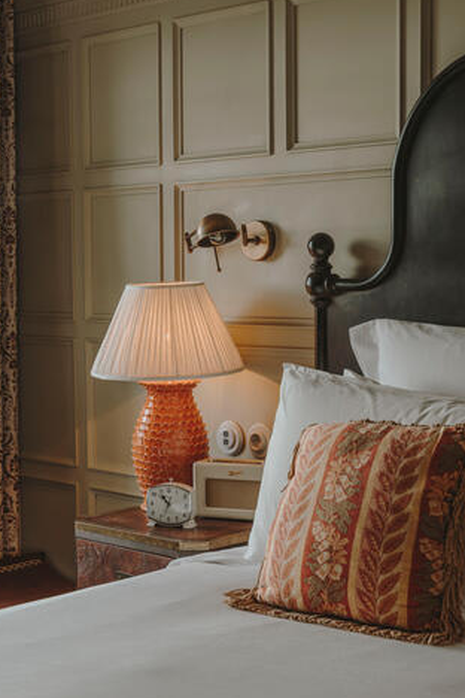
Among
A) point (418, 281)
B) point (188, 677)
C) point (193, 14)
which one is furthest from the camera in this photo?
point (193, 14)

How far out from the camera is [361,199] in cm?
279

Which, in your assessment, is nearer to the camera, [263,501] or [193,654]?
[193,654]

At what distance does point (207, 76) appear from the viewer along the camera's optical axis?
312 centimetres

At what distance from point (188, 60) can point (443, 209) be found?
1.07 m

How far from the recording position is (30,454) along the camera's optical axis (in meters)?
3.73

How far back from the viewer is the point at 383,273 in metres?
2.63

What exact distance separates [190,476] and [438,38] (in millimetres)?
1362

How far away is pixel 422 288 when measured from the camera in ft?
8.44

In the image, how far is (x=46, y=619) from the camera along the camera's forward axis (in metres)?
1.84

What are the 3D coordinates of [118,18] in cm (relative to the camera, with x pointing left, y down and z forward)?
(38, -109, 335)

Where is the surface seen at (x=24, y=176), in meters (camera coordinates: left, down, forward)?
(0.76, -0.63, 3.69)

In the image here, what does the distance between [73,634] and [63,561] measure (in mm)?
1934

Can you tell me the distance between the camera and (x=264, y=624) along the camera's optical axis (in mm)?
1760

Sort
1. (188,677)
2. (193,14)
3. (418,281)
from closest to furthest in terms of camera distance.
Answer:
1. (188,677)
2. (418,281)
3. (193,14)

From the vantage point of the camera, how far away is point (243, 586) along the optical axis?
2019 millimetres

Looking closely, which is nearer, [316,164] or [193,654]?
[193,654]

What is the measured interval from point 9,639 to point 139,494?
162 centimetres

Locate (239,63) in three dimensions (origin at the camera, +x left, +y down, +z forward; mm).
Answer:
(-20, -857, 3039)

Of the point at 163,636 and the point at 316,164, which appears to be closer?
the point at 163,636

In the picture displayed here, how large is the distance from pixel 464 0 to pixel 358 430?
129cm

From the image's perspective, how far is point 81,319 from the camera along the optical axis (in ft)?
11.6

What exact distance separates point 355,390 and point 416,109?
838 mm
